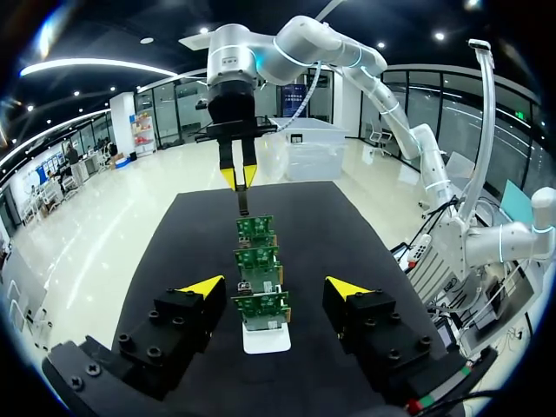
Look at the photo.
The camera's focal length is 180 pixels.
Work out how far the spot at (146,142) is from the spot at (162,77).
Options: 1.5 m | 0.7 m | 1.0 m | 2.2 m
2.2 m
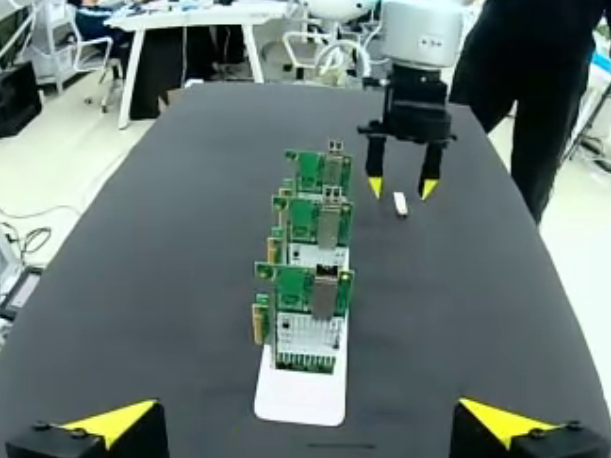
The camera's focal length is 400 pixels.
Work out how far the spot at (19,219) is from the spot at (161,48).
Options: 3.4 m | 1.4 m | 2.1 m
1.4 m
